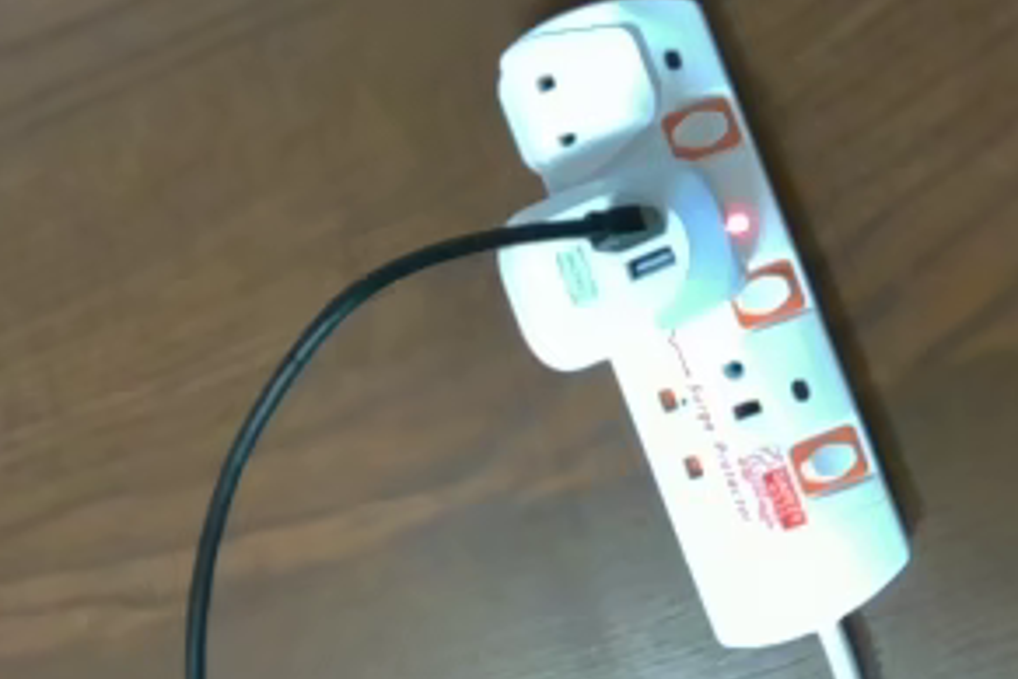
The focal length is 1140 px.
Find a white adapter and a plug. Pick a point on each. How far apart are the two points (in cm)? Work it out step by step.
White adapter: at (680, 302), depth ≈ 32.5 cm
Plug: at (610, 285), depth ≈ 32.8 cm
Difference across the image ≈ 2.1 cm
Depth difference = 32.8 - 32.5 = 0.3 cm
Straight-line distance = √(difference across the image² + depth difference²) = √(2.1² + 0.3²) = 2.1 cm
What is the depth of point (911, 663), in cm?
36.9
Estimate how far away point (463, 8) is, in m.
0.397
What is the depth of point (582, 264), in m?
0.329
